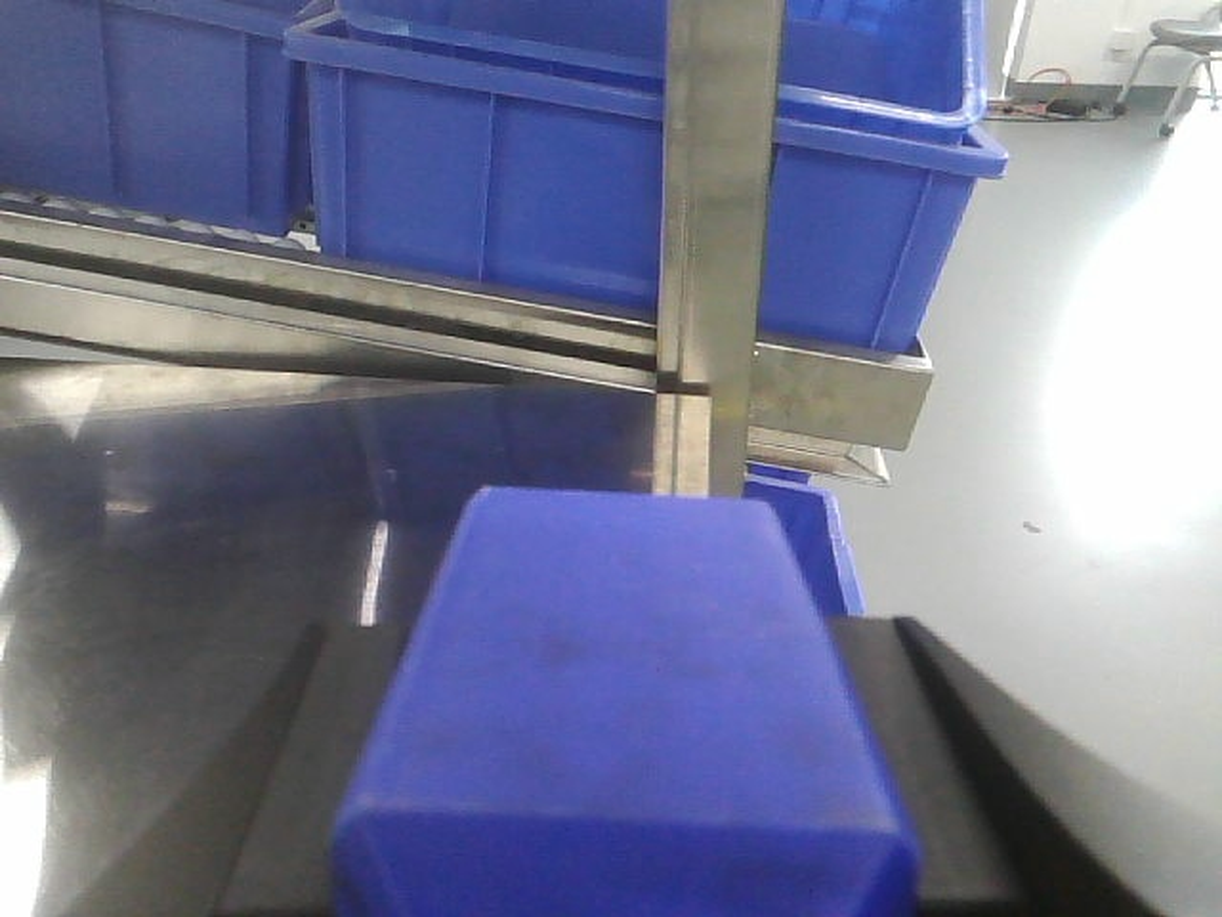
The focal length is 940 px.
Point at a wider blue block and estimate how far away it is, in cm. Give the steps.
Pixel: (621, 730)
Edge pixels: (384, 703), (854, 703)
Apparent size = 854 − 384 = 470 px
Actual size ≈ 3.9 cm
Distance = focal length × actual size / apparent size = 940 × 3.9 / 470 = 7.8 cm
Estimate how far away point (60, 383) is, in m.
0.627
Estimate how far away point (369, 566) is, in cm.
46.3
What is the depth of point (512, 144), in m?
0.630
